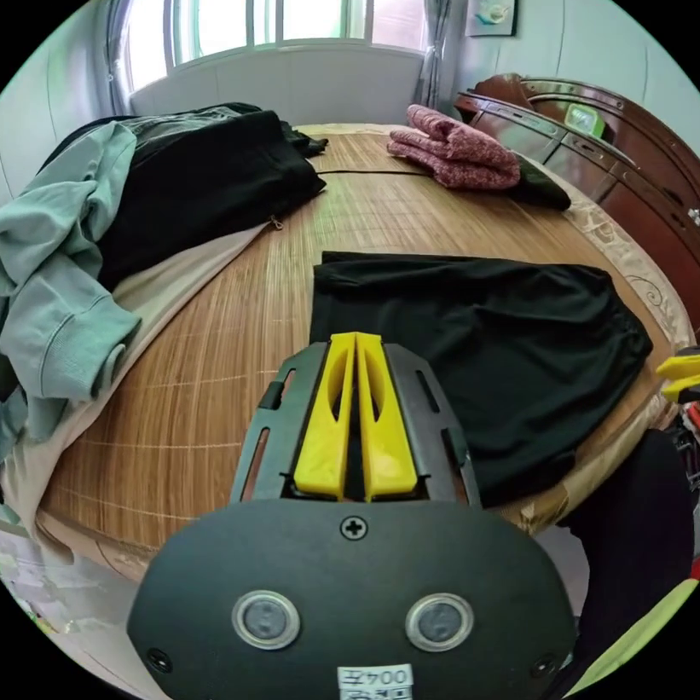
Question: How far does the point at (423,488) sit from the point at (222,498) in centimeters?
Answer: 19.5 centimetres

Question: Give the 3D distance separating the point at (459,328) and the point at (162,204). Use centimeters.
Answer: 49.2 centimetres

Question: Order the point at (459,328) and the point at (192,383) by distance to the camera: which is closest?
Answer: the point at (192,383)

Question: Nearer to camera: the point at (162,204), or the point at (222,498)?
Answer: the point at (222,498)

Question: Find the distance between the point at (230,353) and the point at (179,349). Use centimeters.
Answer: 7.6 centimetres

